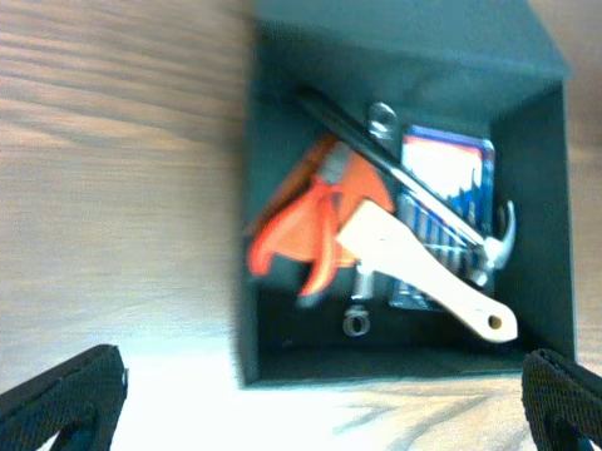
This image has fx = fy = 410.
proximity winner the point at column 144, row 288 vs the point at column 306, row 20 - The point at column 306, row 20
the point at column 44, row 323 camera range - 10 inches
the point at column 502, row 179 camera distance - 12 inches
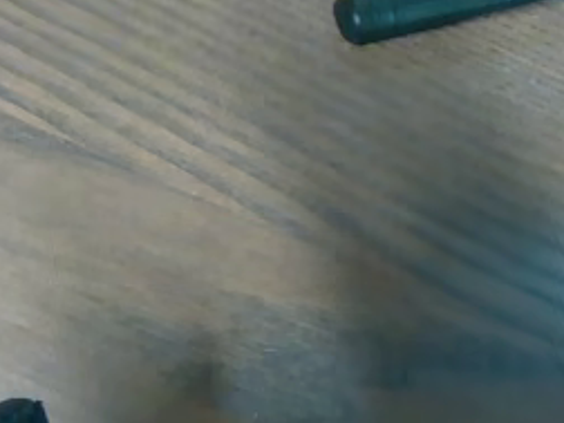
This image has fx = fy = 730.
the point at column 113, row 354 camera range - 7 inches
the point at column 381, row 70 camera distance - 8 inches
